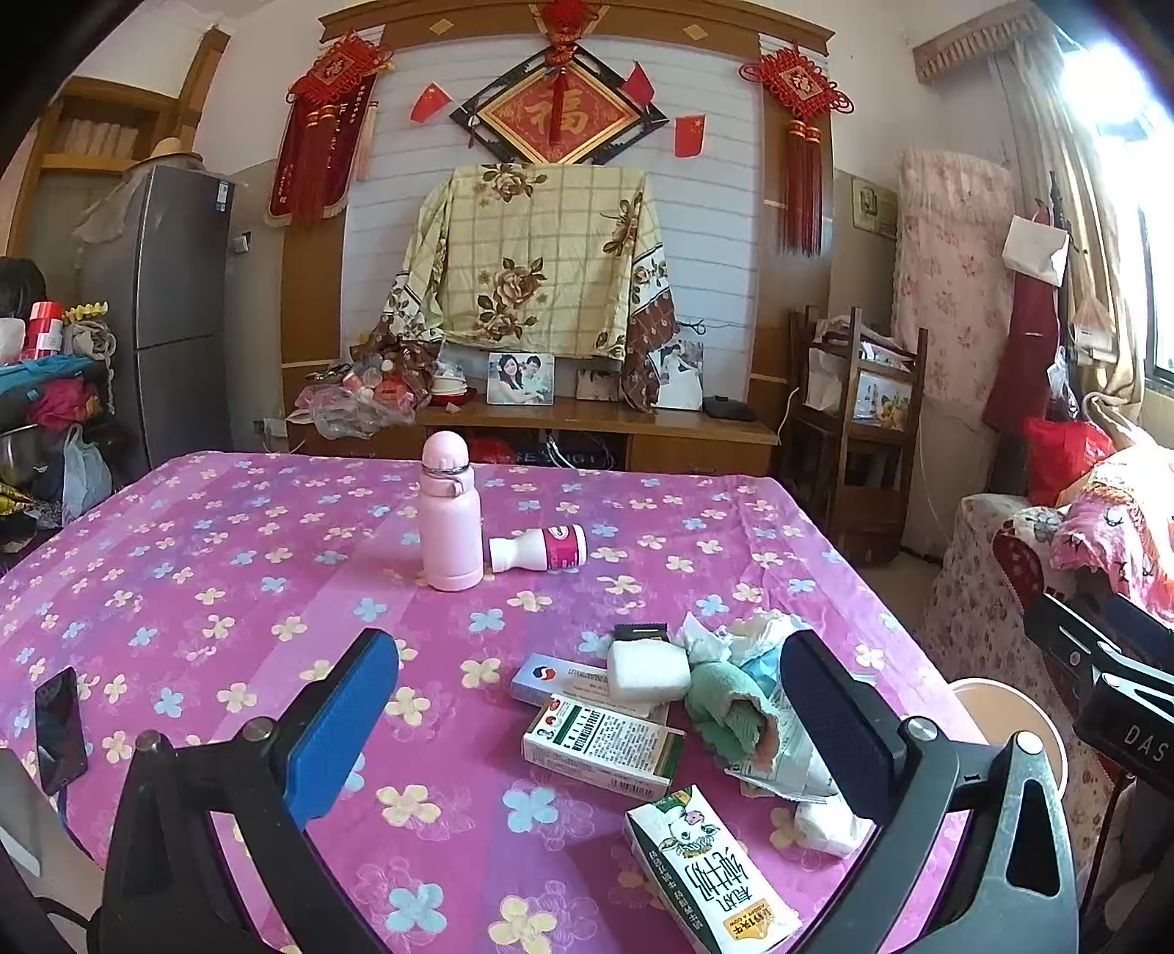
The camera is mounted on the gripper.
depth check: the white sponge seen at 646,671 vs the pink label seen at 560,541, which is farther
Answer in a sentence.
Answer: Between the white sponge seen at 646,671 and the pink label seen at 560,541, the one lying at greater depth is the pink label.
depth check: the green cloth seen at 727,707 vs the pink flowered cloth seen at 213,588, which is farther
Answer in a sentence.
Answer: Between the green cloth seen at 727,707 and the pink flowered cloth seen at 213,588, the one lying at greater depth is the pink flowered cloth.
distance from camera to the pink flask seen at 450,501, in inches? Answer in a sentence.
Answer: In camera coordinates, the pink flask seen at 450,501 has a depth of 17.1 inches.
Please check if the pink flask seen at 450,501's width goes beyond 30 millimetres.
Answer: Yes
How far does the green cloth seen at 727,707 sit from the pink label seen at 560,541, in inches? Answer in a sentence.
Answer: The segment joining the pink label seen at 560,541 and the green cloth seen at 727,707 has a length of 11.4 inches.
